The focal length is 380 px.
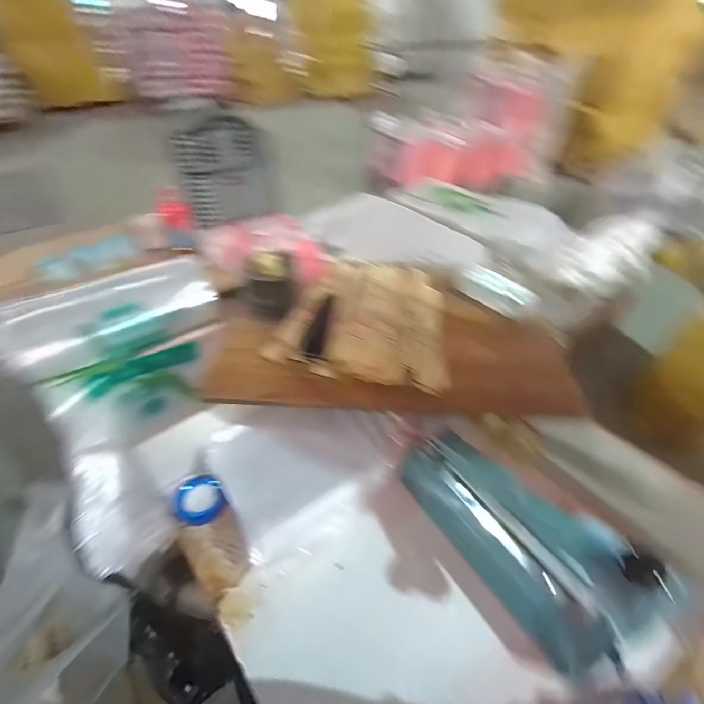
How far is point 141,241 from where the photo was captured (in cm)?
134.9

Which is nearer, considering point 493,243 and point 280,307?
point 280,307

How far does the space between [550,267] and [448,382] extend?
112.4 cm

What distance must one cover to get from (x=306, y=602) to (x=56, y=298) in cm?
88.2

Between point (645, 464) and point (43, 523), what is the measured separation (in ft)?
2.900

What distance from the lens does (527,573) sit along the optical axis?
457 mm

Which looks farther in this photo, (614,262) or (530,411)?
(614,262)

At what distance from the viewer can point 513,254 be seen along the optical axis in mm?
1531

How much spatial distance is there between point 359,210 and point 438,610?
135.3 cm

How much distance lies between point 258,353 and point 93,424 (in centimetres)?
53.3

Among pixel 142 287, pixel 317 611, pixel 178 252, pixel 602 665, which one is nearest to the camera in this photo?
pixel 602 665

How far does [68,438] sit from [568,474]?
3.350ft

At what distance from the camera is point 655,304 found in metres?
1.540

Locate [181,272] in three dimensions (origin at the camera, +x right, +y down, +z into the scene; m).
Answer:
(-0.465, -0.217, 1.037)

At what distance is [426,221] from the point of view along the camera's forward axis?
1580 millimetres

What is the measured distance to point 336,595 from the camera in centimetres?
50.0

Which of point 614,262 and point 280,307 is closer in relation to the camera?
point 280,307

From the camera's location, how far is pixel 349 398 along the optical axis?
0.600 meters

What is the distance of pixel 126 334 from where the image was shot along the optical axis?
37.38 inches

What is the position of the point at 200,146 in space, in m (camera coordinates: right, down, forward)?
(-0.441, -0.599, 1.108)

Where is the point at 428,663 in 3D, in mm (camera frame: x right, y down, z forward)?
(93, 375, 459)

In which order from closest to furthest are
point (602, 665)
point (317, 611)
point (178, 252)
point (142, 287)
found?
point (602, 665), point (317, 611), point (142, 287), point (178, 252)

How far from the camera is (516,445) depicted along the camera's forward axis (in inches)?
23.49
